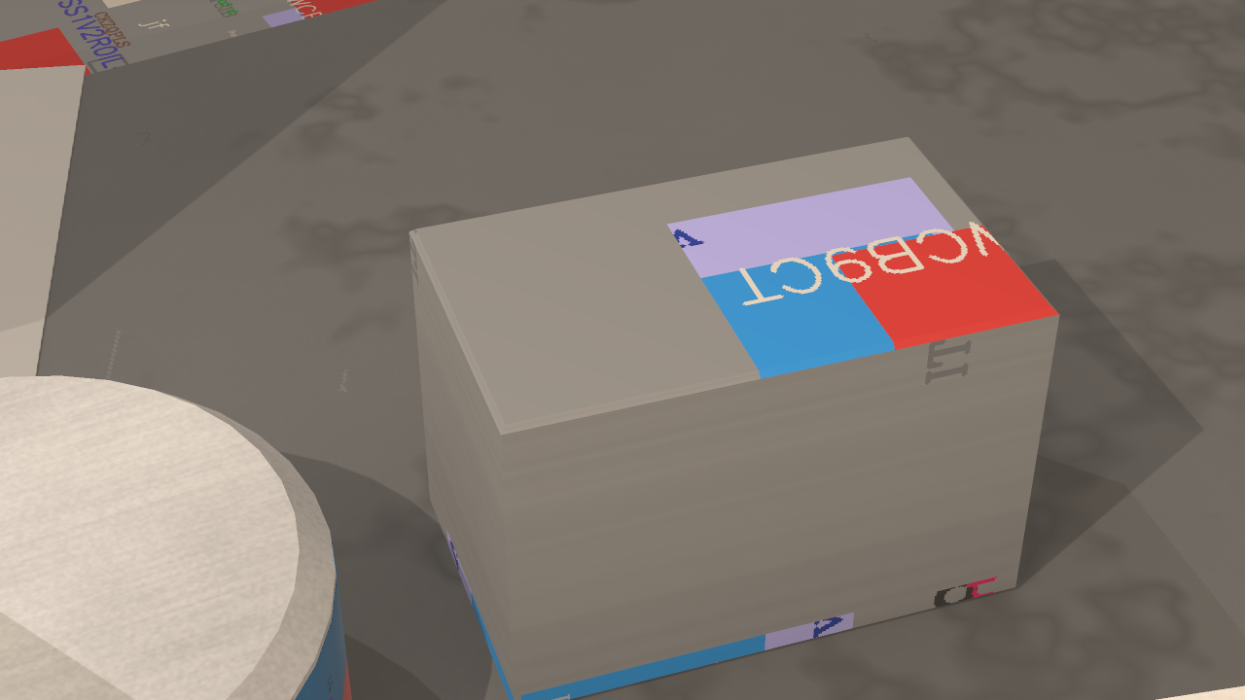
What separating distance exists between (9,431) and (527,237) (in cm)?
7.2

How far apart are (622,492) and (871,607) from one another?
4.8cm

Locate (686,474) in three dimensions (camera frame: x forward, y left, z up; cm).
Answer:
(25.8, -0.8, -1.6)

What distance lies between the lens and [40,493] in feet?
0.84

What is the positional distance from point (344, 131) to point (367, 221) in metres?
0.03

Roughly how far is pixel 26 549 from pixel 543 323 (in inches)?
2.71

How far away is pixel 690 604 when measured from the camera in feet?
0.89

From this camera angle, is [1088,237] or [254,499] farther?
[1088,237]

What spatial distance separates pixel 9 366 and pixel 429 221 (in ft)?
0.25

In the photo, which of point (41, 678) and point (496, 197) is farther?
point (496, 197)

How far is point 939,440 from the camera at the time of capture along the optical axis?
0.27 meters

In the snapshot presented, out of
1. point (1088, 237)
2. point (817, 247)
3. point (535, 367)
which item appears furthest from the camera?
point (1088, 237)

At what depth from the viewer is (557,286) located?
26.6 centimetres

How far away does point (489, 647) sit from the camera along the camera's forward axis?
0.925 ft

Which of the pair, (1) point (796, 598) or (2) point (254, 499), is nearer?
(2) point (254, 499)

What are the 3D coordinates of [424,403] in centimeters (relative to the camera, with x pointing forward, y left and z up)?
(29.4, 2.8, -0.8)

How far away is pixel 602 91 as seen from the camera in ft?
1.32

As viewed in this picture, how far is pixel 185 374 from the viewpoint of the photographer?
332 mm

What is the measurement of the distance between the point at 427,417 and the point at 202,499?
4.6cm

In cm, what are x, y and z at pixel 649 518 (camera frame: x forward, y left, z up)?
(26.0, -0.3, -2.1)

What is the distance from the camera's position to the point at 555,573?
26.1cm

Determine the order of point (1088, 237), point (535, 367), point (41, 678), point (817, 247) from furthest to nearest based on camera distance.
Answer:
1. point (1088, 237)
2. point (817, 247)
3. point (535, 367)
4. point (41, 678)

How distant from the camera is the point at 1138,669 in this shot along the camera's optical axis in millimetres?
281
